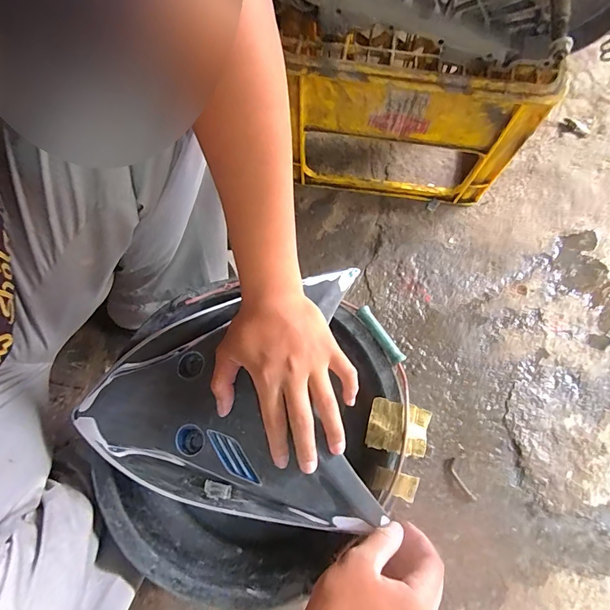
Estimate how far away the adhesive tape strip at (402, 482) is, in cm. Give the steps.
Opposite edges: (373, 476), (417, 491)
Physical size ≈ 4.7 cm
Size in pixels = √((417 − 373)² + (491 − 476)²) = 46 px
Focal length ≈ 380 px
Depth = focal length × physical size ÷ size in pixels = 380 × 4.7 ÷ 46 = 38.8 cm
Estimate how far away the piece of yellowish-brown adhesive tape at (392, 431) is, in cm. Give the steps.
Opposite edges: (368, 421), (427, 434)
Physical size ≈ 6.3 cm
Size in pixels = √((427 − 368)² + (434 − 421)²) = 60 px
Depth = focal length × physical size ÷ size in pixels = 380 × 6.3 ÷ 60 = 39.9 cm
